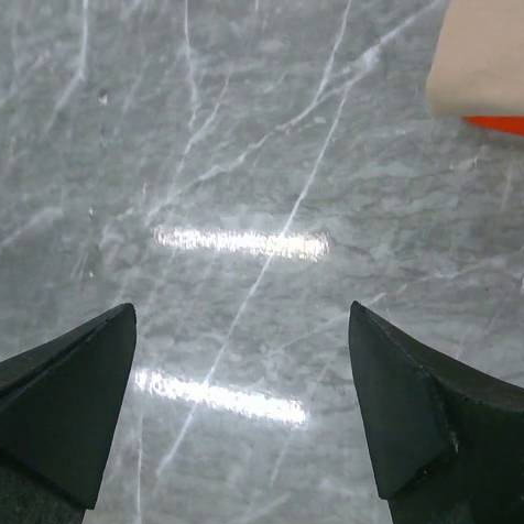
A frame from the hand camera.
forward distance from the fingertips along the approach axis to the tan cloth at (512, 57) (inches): 5
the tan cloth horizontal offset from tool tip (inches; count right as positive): +5
